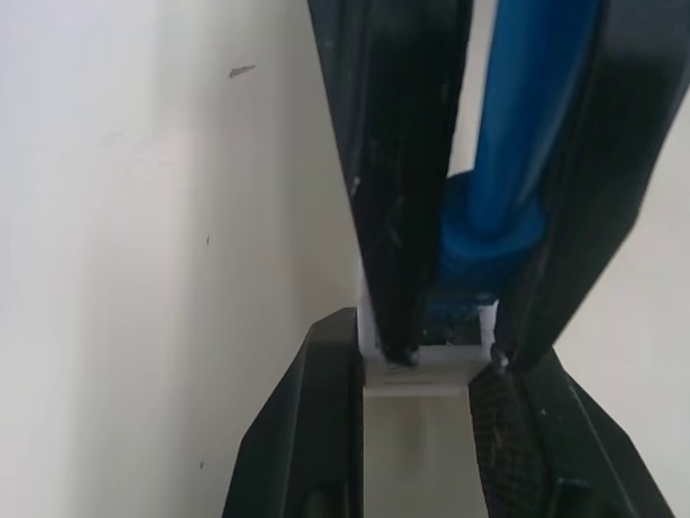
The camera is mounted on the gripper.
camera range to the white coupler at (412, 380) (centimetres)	8.7
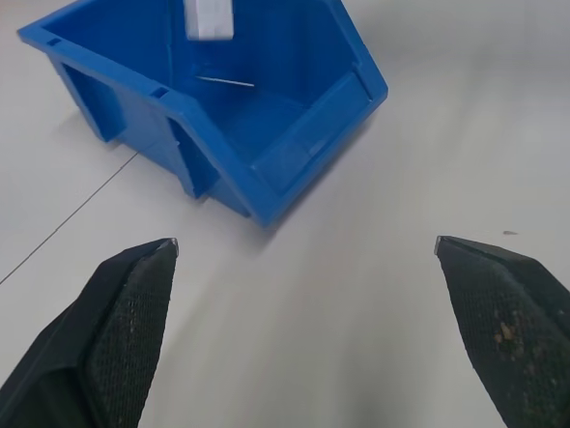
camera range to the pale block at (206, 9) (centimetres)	17.7
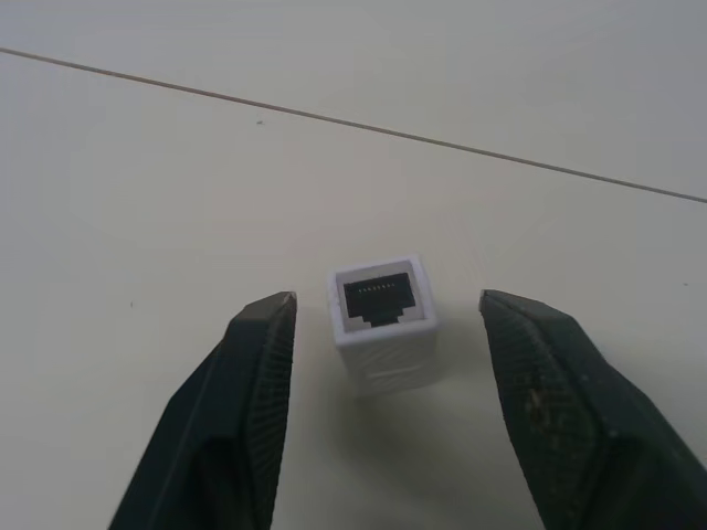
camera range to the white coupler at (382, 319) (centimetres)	9.7
